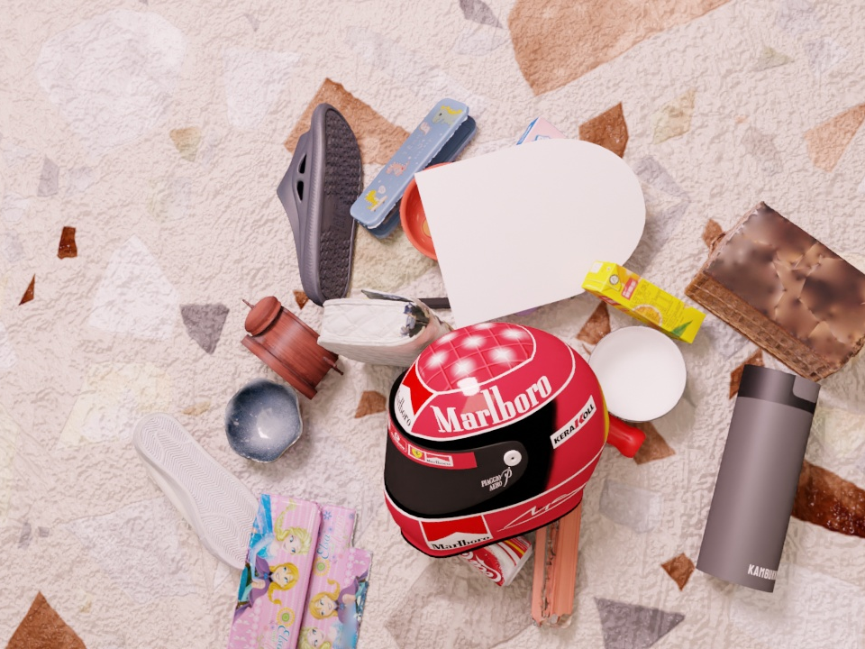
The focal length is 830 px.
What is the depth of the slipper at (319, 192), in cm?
110.4
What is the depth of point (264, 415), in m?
1.06
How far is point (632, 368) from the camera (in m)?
0.96
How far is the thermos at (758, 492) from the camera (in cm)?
93.2
